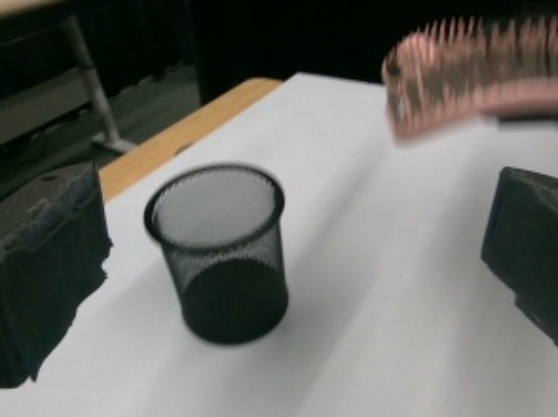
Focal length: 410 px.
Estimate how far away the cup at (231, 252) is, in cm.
29.3
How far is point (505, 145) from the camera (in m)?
0.454
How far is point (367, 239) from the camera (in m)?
0.361
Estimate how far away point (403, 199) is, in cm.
39.9
